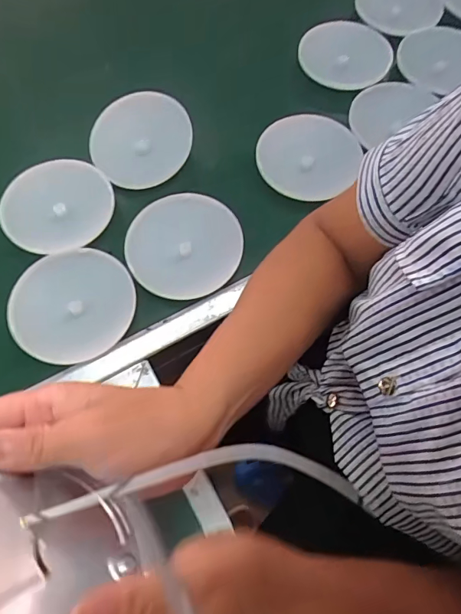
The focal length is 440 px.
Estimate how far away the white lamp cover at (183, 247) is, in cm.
43.5
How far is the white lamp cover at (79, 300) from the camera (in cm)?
40.8
